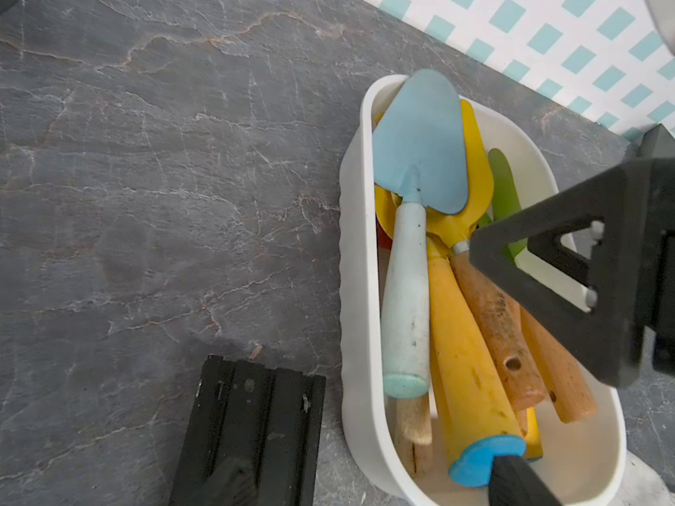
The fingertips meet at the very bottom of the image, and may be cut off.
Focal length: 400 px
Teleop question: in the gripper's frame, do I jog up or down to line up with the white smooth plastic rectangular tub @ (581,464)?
Down.

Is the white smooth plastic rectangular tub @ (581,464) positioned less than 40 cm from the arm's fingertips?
Yep.

